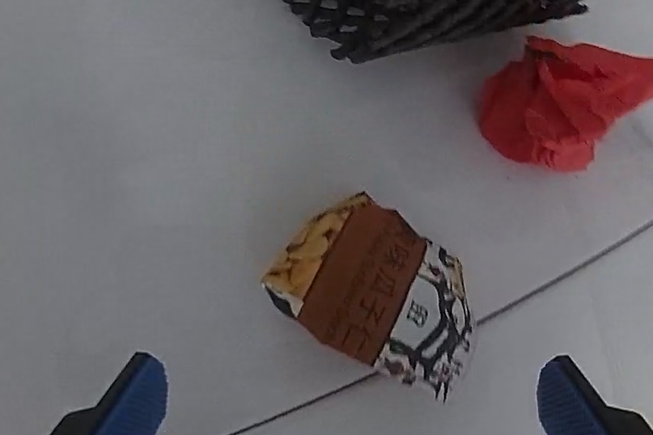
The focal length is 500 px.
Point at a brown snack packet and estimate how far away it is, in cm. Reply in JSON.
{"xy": [380, 293], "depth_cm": 13.9}
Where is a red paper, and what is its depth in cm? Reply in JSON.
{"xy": [551, 103], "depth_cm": 13.2}
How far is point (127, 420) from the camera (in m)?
0.09
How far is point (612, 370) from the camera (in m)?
0.20
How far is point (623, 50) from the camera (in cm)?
21.2
